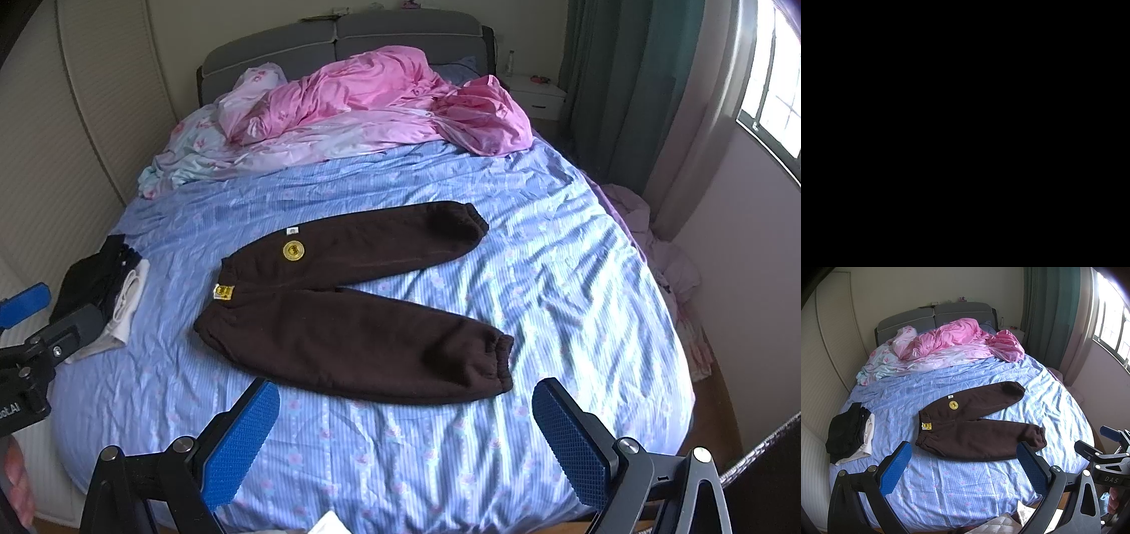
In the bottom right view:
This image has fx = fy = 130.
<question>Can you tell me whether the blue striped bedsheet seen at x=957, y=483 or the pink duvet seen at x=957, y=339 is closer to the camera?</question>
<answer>The blue striped bedsheet.</answer>
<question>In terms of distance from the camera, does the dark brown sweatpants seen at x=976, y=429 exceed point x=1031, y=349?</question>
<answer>No.</answer>
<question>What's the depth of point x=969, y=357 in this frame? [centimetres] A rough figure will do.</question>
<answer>Approximately 81cm.</answer>
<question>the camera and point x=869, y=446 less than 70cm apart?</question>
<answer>Yes.</answer>
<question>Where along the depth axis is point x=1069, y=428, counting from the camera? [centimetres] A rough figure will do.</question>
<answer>Approximately 50cm.</answer>
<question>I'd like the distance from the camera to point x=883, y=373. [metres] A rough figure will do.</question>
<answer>Approximately 0.80m.</answer>
